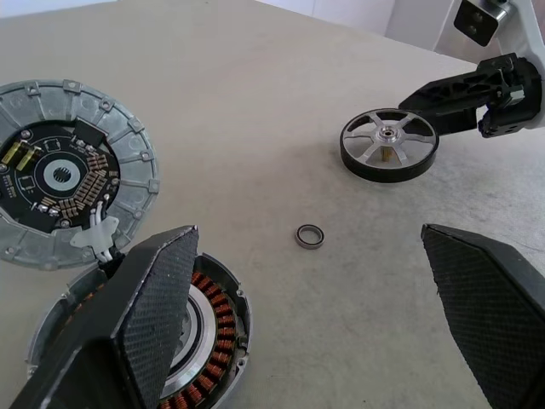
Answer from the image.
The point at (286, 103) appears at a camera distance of 14.1 in.
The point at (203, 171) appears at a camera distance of 10.3 in.
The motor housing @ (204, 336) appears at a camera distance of 5.6 in.
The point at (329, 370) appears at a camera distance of 6.3 in.
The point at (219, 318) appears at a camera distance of 5.9 in.
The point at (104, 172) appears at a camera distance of 6.0 in.
